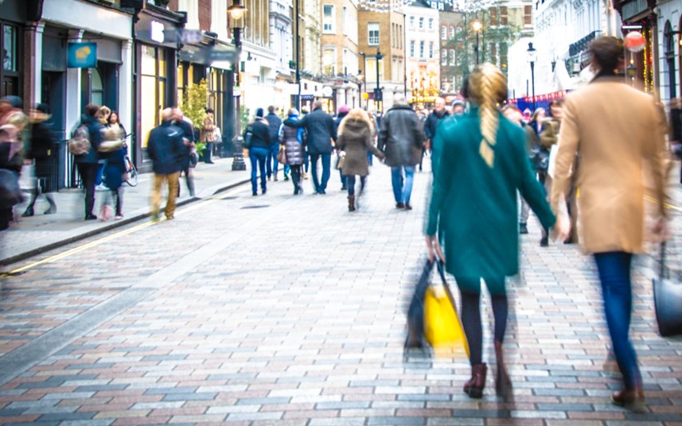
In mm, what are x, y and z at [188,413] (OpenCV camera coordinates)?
(-804, 1058, 5612)

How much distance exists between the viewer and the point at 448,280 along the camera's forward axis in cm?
1023

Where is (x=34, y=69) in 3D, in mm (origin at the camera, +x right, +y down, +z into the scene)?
(-6406, -3003, 22376)

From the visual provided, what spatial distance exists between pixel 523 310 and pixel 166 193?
1559 cm

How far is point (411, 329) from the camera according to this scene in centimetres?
574

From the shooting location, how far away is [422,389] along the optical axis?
19.6 feet

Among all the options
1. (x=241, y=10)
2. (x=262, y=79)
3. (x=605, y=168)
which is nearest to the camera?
(x=605, y=168)

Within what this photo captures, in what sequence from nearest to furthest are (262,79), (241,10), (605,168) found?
(605,168) < (241,10) < (262,79)

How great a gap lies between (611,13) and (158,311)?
4270 cm

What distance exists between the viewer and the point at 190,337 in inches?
305

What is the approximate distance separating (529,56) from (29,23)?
76.3 ft

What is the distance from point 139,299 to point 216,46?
30.7 m

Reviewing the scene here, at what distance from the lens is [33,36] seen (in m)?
22.3

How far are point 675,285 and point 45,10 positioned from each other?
64.4ft

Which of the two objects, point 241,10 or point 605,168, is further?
point 241,10

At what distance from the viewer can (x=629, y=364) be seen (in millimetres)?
5474

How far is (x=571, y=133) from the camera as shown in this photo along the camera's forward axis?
18.5ft

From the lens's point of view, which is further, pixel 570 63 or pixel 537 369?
pixel 570 63

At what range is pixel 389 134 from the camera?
58.0 feet

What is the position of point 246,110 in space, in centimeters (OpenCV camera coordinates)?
(-349, -380, 3935)

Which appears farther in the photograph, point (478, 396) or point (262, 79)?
point (262, 79)

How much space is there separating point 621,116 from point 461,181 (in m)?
0.90

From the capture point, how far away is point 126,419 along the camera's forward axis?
5.54 metres
